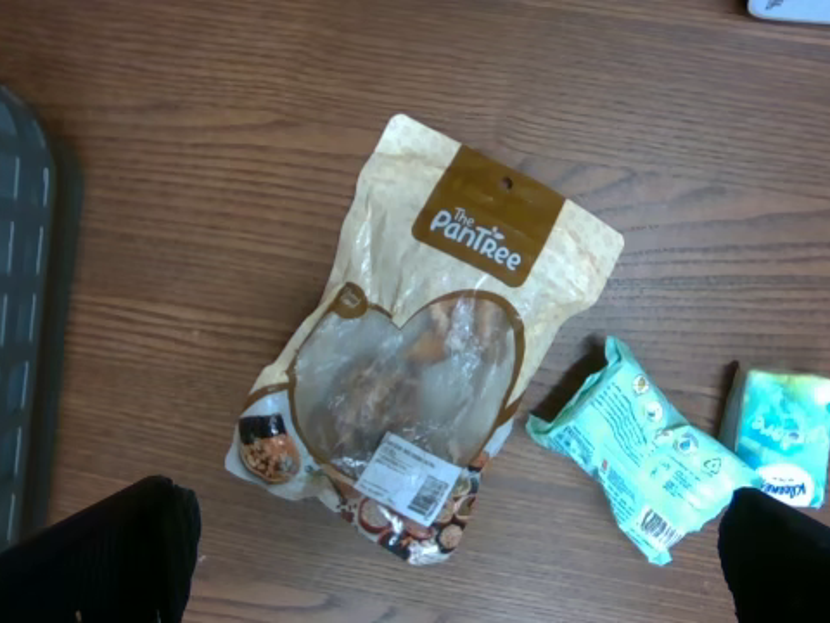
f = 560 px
Horizontally in the image, the teal packet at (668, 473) is, relative to the tan Pantree snack bag at (476, 258), to the right.
Vertical direction in the photo, the teal packet to the tan Pantree snack bag at (476, 258): up.
